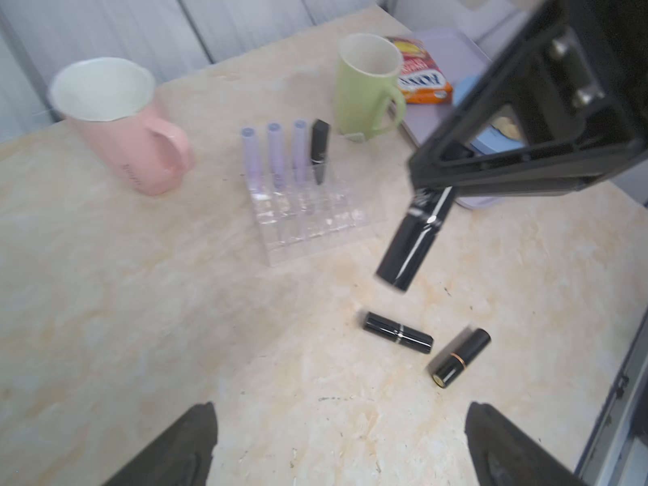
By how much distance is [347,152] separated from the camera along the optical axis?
0.411m

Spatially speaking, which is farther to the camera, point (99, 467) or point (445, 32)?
point (445, 32)

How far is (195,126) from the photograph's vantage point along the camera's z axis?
0.398 m

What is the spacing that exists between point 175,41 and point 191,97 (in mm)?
93

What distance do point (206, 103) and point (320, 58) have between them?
22.4cm

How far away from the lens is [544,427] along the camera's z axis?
27.1 cm

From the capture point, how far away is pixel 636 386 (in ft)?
0.952

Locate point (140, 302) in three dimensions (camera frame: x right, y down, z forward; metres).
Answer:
(-0.187, 0.058, 0.282)

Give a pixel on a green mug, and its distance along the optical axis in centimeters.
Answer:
(363, 89), 34.5 centimeters

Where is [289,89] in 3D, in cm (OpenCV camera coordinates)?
(-5.5, -23.3, 45.9)

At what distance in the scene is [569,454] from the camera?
0.261 metres

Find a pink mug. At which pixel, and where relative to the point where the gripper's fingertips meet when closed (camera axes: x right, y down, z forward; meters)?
[124,126], offset (-0.180, -0.152, 0.161)

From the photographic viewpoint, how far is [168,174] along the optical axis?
0.319m

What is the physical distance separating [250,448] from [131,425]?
10.5 centimetres

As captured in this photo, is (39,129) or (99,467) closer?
(99,467)

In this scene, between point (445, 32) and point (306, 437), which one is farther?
point (445, 32)

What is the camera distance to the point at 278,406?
253mm

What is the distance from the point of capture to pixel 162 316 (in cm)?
27.8

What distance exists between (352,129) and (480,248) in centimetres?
23.7
